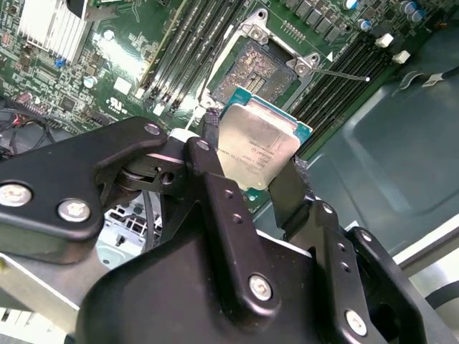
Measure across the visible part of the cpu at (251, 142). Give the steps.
Actual span ≈ 4.1 cm
Endpoints: (219, 123), (285, 163)
Span in the image = √((285 - 219)² + (163 - 123)²) = 77 px
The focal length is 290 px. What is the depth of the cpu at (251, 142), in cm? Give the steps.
Depth = focal length · actual span / span in the image = 290 · 4.1 / 77 = 15.4 cm
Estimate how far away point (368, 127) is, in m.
0.241
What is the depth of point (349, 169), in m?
0.230
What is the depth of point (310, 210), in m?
0.122
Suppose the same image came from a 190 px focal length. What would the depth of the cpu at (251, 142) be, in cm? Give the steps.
Depth = focal length · actual span / span in the image = 190 · 4.1 / 77 = 10.1 cm
